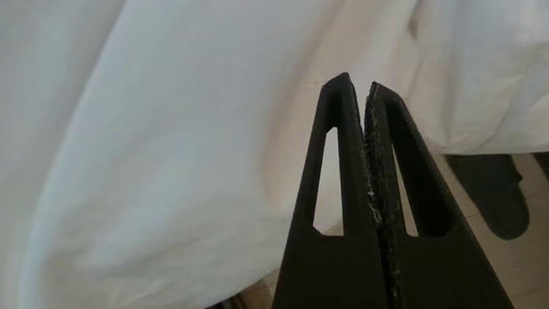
How far from point [548, 290] is point [545, 185], in m? 0.247
Now find how far point [523, 290] is from point [507, 190]. [m] 0.259
Tell me how far into the scene point [523, 290] sits, measured from the camera. [m] 0.944
Give me the depth of point [507, 190]. [m] 0.842
How far does the camera sit from point [545, 185], in m? 0.874
